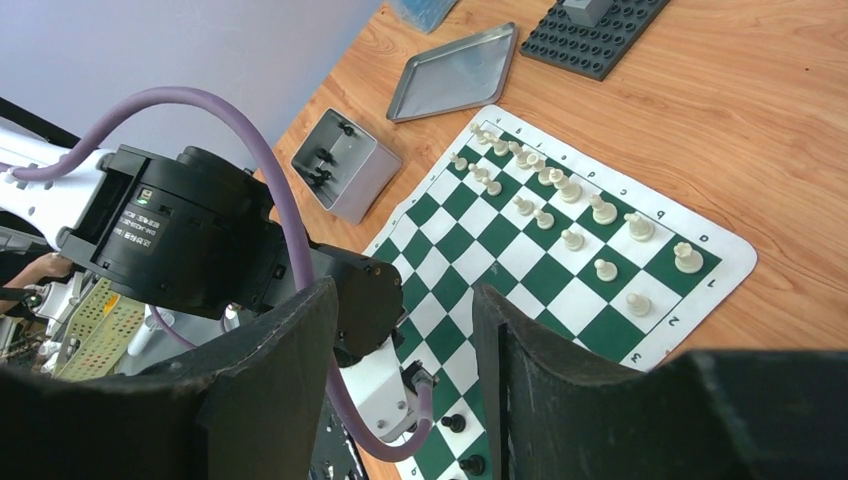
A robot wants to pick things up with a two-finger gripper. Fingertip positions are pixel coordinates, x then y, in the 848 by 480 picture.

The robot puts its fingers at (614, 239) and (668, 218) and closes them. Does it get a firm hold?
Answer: Yes

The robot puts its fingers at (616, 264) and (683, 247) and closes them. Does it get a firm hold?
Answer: No

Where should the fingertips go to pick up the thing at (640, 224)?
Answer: [[637, 211], [646, 246]]

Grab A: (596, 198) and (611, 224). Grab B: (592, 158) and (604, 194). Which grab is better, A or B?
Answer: A

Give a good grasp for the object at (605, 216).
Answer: [[602, 189], [605, 233]]

